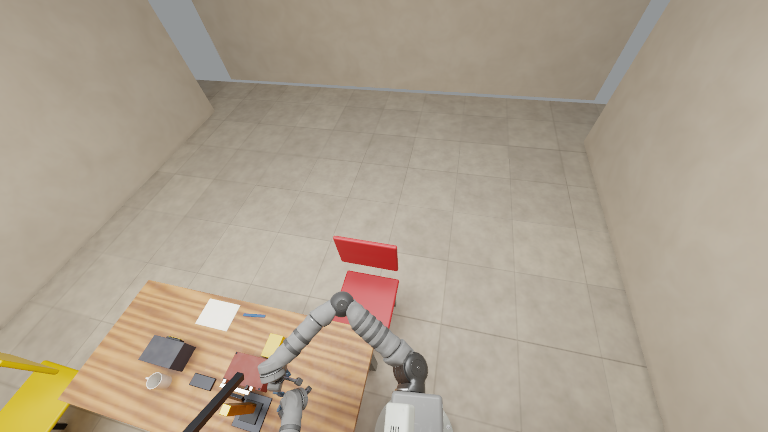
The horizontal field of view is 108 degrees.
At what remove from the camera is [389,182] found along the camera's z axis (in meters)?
3.382

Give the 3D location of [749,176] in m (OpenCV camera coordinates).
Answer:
(2.032, -0.220, 1.575)

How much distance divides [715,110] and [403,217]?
7.859ft

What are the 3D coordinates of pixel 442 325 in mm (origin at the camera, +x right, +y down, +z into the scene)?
(488, 913, 2362)

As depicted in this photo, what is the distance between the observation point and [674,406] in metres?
1.825

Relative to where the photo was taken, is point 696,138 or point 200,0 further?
point 200,0

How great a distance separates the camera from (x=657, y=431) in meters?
1.870

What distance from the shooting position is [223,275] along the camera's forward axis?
278.1 centimetres

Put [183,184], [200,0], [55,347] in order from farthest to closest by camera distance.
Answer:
[200,0] → [183,184] → [55,347]

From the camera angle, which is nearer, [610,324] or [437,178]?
[610,324]

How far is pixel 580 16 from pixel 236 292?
489.8cm

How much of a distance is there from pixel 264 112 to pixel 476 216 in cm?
361.1

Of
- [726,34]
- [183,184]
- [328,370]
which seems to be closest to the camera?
[328,370]

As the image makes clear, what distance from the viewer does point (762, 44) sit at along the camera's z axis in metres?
1.607

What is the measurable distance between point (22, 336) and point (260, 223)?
2210mm

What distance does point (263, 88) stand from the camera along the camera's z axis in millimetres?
4924

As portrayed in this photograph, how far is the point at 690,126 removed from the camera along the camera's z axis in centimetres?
201.1

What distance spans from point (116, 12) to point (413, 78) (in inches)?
143.47

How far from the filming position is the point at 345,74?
462.7cm

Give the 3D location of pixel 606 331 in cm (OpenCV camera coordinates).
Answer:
(176.8, 91.8, 225.2)

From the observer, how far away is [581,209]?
9.732 feet

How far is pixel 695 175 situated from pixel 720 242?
1.643ft
